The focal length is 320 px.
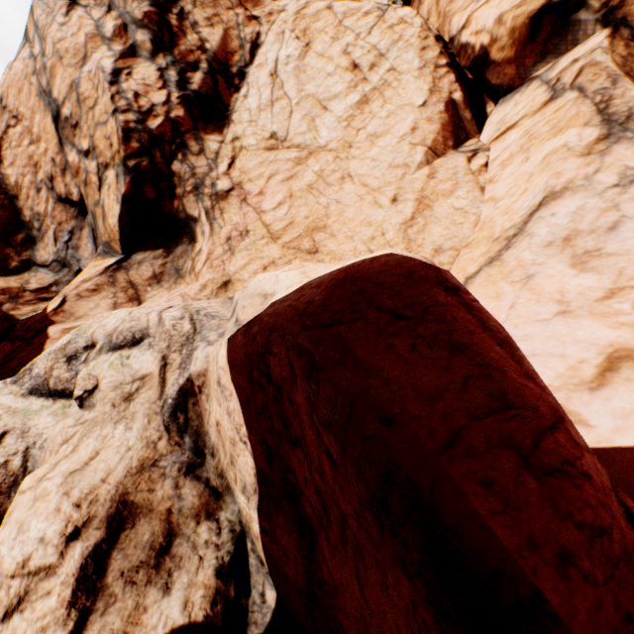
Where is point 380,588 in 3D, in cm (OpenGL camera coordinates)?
(32, -137, -159)

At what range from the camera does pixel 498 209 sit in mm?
8359

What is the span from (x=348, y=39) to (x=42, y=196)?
55.4 ft

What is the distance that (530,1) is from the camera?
10031 millimetres

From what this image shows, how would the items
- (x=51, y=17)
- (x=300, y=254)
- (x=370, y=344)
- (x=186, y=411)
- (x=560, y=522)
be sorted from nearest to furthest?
(x=560, y=522) → (x=370, y=344) → (x=186, y=411) → (x=300, y=254) → (x=51, y=17)

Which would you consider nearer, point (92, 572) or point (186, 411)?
point (92, 572)

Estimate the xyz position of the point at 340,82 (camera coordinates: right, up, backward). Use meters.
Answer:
(0.99, 10.00, -13.53)

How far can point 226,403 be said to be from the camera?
3.39m

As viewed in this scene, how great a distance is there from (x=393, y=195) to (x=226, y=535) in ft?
31.3

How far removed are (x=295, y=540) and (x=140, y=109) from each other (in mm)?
16318

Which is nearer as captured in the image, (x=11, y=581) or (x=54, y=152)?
(x=11, y=581)

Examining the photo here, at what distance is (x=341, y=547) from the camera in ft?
6.91

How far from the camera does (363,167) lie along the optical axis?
37.1 ft

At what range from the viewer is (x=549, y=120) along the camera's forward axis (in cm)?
853

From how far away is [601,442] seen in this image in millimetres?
3543

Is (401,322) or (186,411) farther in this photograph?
(186,411)

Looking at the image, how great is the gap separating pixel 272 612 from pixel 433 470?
3.45m

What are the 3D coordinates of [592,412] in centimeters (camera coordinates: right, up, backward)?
(333, -115, -382)

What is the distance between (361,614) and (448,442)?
1313 mm

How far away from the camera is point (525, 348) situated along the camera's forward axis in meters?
5.08

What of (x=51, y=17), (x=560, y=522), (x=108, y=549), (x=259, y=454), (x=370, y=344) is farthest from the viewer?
(x=51, y=17)

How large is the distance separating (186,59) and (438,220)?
45.3ft

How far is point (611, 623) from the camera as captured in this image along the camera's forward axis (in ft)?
3.92
